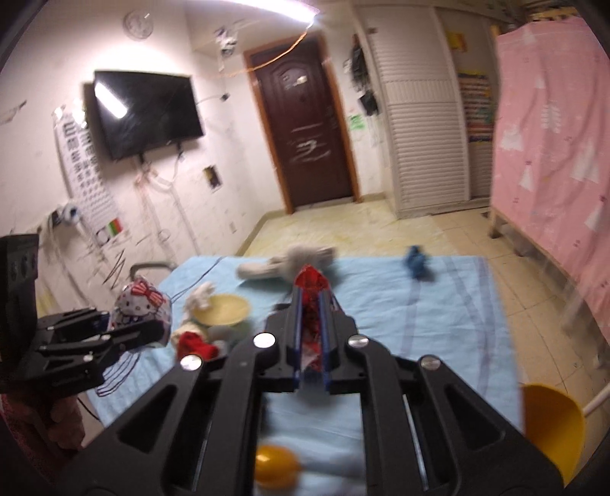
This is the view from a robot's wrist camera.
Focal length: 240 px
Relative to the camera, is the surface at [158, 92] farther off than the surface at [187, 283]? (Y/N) Y.
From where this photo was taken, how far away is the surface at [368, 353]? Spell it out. Seventy-two millimetres.
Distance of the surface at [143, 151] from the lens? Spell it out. Nine hundred ninety-five millimetres.
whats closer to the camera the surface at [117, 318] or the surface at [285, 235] The surface at [117, 318].
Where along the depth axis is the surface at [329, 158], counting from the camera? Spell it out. Two thousand five hundred twenty millimetres.
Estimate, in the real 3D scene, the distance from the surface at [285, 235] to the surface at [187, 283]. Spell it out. One thousand nine hundred twenty-one millimetres.
